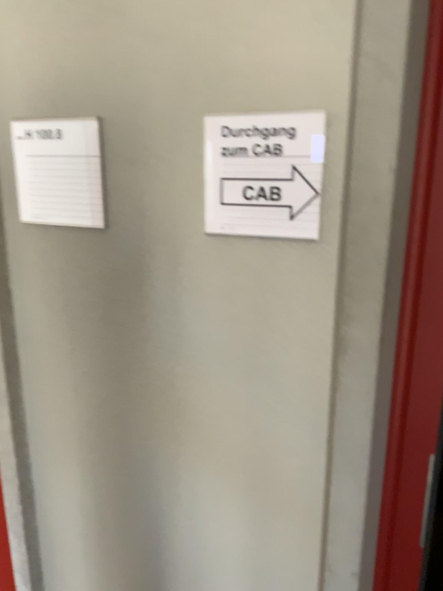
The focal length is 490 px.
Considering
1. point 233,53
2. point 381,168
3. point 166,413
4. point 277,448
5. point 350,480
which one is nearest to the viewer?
point 381,168

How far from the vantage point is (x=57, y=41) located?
939 millimetres

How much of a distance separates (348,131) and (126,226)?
18.1 inches

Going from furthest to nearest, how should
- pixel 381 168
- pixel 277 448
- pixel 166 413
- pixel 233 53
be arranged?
pixel 166 413, pixel 277 448, pixel 233 53, pixel 381 168

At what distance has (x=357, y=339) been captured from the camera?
0.82 metres

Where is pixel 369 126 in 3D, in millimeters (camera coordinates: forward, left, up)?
(742, -227, 247)

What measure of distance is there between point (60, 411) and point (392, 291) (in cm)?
80

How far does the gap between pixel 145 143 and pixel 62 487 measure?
2.84ft

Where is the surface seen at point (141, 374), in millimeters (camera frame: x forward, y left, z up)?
(1048, 172, -183)

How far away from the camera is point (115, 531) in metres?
1.19

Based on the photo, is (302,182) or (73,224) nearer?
(302,182)

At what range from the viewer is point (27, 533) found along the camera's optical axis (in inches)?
50.3

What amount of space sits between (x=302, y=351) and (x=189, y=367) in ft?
0.79

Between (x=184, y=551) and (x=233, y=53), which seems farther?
(x=184, y=551)

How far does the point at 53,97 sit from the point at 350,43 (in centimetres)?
58

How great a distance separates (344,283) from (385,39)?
1.22ft

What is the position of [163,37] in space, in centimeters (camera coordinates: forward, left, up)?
(86, 10, 44)

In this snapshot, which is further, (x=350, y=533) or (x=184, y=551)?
(x=184, y=551)

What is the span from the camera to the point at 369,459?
0.89m

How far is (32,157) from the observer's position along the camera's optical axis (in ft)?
3.35

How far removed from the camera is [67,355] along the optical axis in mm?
1111

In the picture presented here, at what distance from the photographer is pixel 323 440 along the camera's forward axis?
0.93 m

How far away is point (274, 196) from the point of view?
0.85 meters
